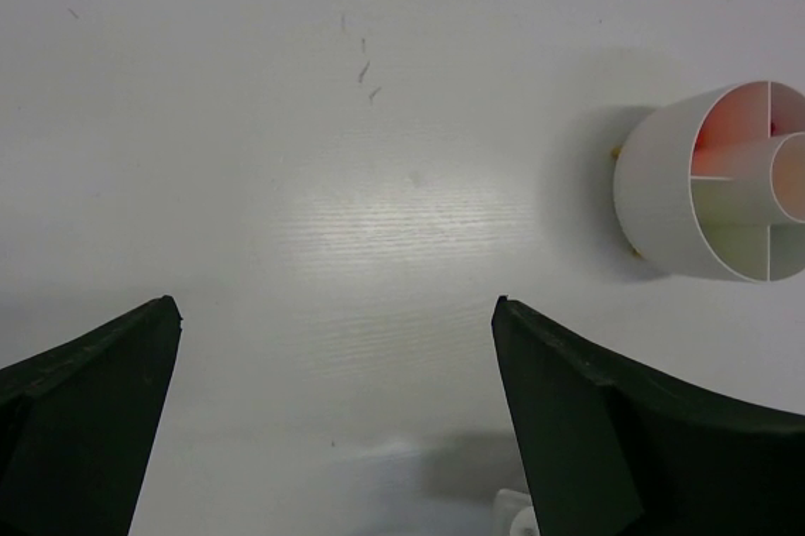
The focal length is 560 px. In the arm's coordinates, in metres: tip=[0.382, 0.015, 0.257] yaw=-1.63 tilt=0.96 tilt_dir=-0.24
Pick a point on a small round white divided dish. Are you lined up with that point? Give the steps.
Small round white divided dish: at (709, 178)
Going straight down, the gripper lands at: (257, 292)
Offset right in the picture ≈ 0.301 m
Offset up in the picture ≈ 0.076 m
Picture right, in the arm's axes = (cos(yaw), sin(yaw)) = (cos(-1.63), sin(-1.63)) = (-0.059, -0.998)
Picture up, in the arm's axes = (-sin(yaw), cos(yaw)) = (0.998, -0.059)
Move = offset right * picture right + offset up * picture up = 0.301 * (-0.059, -0.998) + 0.076 * (0.998, -0.059) = (0.058, -0.305) m
Target = tip + move = (0.382, 0.015) + (0.058, -0.305) = (0.440, -0.290) m
Distance to move = sqrt(0.058^2 + (-0.305)^2) = 0.310 m
Lined up (within 0.02 m)? 0.310 >= 0.02, so no
